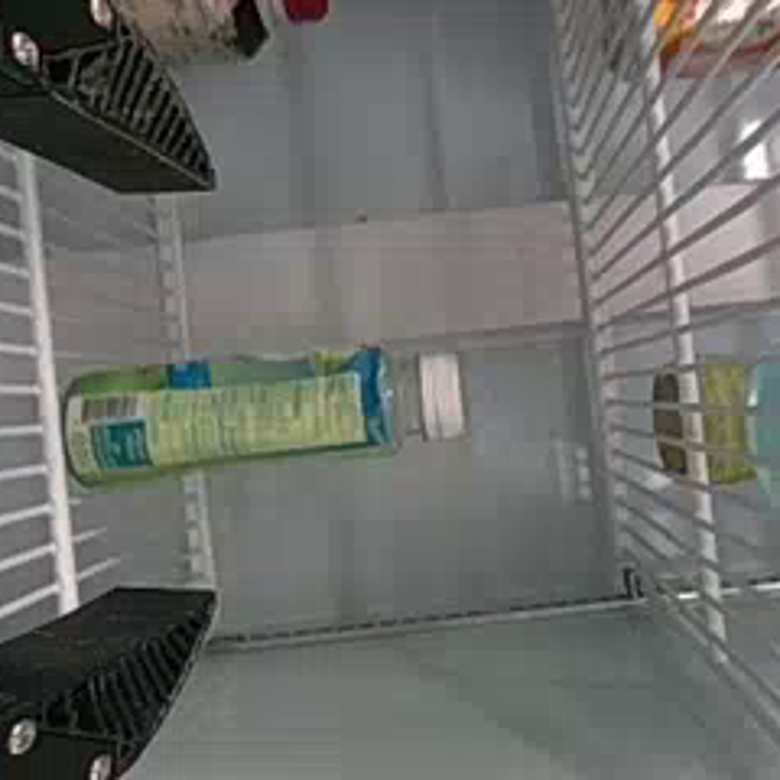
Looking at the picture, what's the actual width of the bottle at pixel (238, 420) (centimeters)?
4.8 centimeters
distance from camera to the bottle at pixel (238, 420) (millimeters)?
309 millimeters
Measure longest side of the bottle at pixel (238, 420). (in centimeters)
17.5 centimeters
